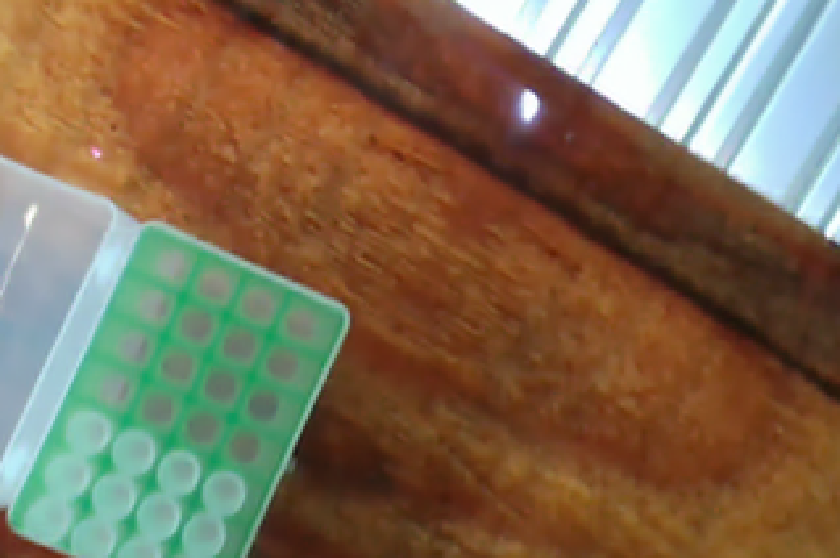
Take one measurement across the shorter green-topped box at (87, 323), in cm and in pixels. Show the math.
Real size ≈ 11.8 cm
Edges: (6, 506), (132, 222)
Size in the image = √((132 − 6)² + (506 − 222)²) = 311 px
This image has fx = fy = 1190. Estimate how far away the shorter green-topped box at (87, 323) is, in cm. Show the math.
Distance = focal length × real size ÷ size in the image = 1190 × 11.8 ÷ 311 = 45.2 cm
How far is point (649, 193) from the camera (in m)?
0.586
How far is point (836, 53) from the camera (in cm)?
59.5
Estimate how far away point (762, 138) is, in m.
0.591
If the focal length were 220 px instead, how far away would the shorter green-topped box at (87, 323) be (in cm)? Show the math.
Distance = focal length × real size ÷ size in the image = 220 × 11.8 ÷ 311 = 8.3 cm
